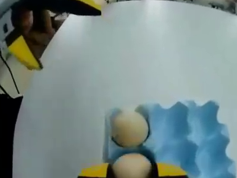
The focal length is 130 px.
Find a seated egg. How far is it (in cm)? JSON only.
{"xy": [129, 128], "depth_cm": 12.4}
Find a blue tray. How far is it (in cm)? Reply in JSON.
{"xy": [205, 142], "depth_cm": 13.2}
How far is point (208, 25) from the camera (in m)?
0.31
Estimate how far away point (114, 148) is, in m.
0.13
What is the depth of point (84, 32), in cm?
31.8
